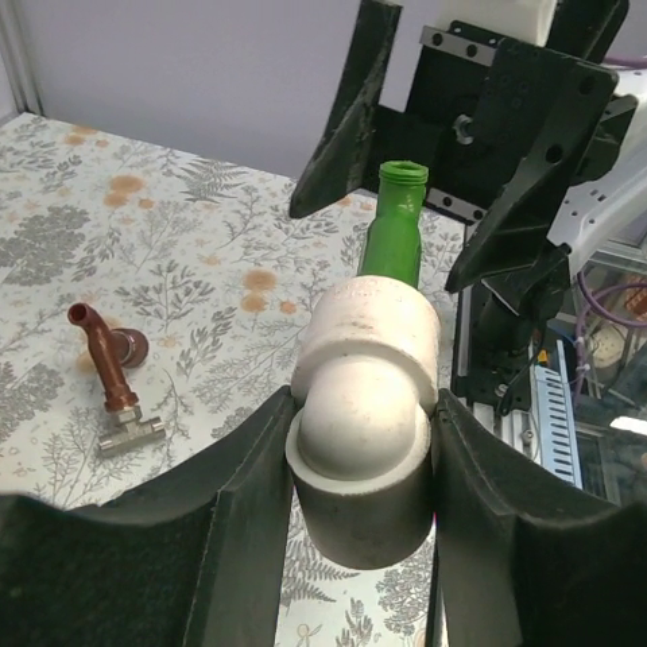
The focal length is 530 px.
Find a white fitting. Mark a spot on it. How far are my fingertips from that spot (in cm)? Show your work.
Where the fingertips would meet: pixel (361, 396), depth ≈ 14.9 cm
White fitting: pixel (364, 383), depth ≈ 11.3 cm
Ahead = object depth − fingertip depth = 11.3 − 14.9 = -3.6 cm
Right of the fingertips ≈ 0.1 cm
Down from the fingertips ≈ -0.7 cm
Straight-line distance = √(ahead² + right² + down²) = √((-3.6)² + 0.1² + (-0.7)²) = 3.7 cm
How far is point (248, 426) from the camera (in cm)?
11.0
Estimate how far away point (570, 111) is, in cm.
23.8
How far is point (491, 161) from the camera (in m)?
0.288
